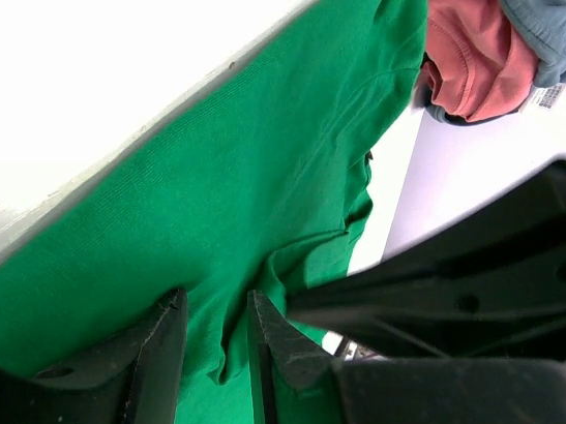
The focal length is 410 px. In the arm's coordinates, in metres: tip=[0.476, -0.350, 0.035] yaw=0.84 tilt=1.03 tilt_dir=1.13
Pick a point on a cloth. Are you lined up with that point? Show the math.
Cloth: pixel (479, 71)
Spot straight below the gripper: (194, 288)
Gap right in the picture ≈ 0.301 m
Gap up in the picture ≈ 0.028 m
Picture right, in the arm's axes = (cos(yaw), sin(yaw)) = (cos(0.84), sin(0.84)) = (0.667, 0.745)
Picture up, in the arm's axes = (-sin(yaw), cos(yaw)) = (-0.745, 0.667)
Move = gap right * picture right + gap up * picture up = 0.301 * (0.667, 0.745) + 0.028 * (-0.745, 0.667) = (0.180, 0.243) m
New position = tip + move = (0.476, -0.350) + (0.180, 0.243) = (0.656, -0.107) m
Length of the move = sqrt(0.180^2 + 0.243^2) = 0.302 m
Lined up (within 0.02 m)? 0.302 >= 0.02, so no
